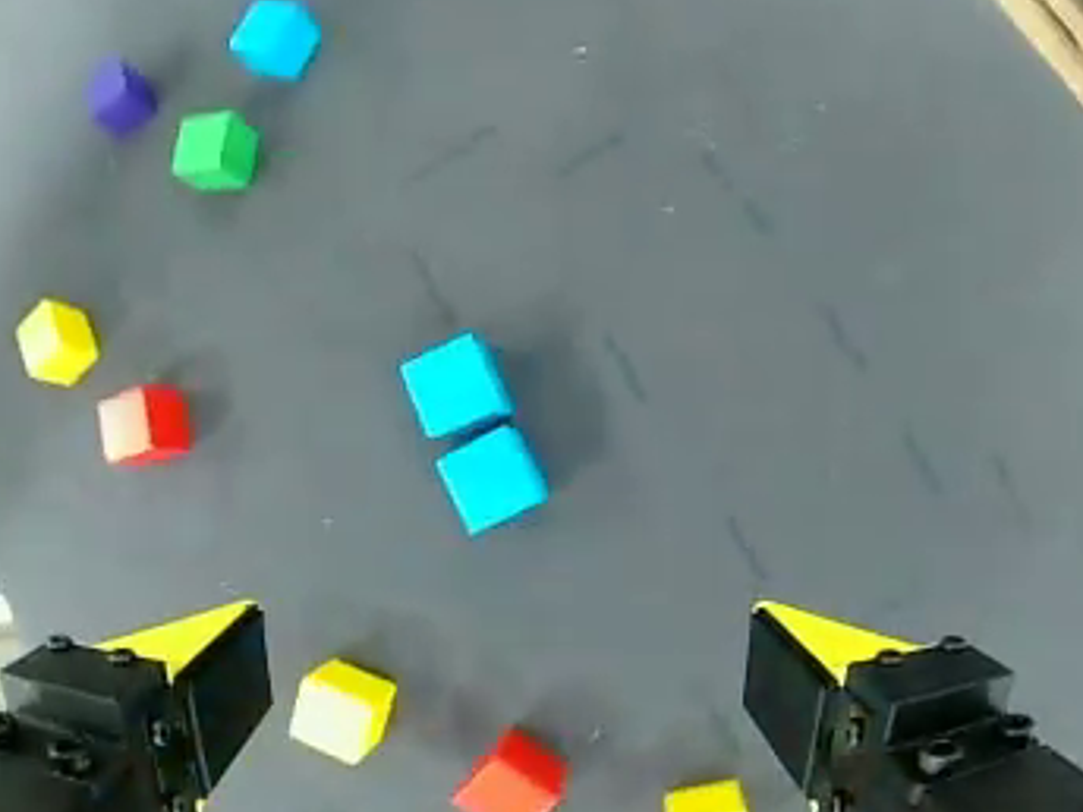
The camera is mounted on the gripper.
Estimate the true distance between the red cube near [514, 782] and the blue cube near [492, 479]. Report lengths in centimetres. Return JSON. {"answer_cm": 11.7}
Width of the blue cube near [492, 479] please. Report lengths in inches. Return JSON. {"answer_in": 1.3}
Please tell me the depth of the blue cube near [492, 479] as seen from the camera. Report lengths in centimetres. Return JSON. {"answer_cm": 23.5}
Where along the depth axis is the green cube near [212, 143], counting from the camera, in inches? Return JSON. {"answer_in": 10.9}
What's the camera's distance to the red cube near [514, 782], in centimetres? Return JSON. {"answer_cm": 21.8}
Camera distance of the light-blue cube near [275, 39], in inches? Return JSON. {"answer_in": 11.2}
